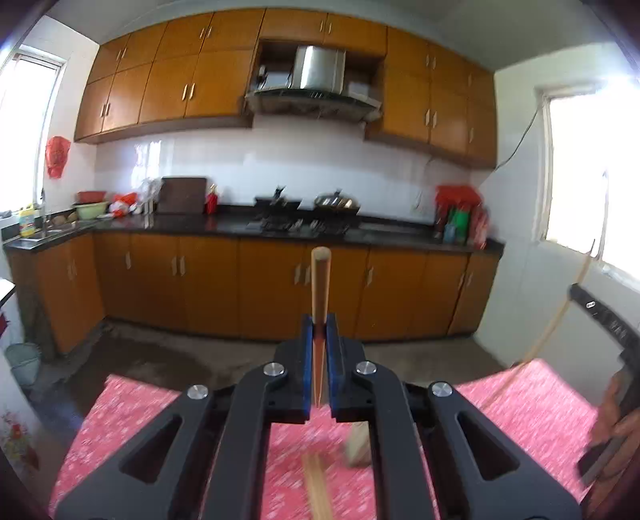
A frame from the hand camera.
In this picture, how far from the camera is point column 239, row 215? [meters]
Approximately 1.768 meters
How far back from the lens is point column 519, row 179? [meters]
Approximately 1.363 meters
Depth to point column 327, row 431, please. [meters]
Approximately 0.369 meters
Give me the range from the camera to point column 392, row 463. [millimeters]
Approximately 41 millimeters
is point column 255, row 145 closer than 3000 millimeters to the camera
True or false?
True
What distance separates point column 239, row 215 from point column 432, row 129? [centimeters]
Approximately 158.3 centimeters
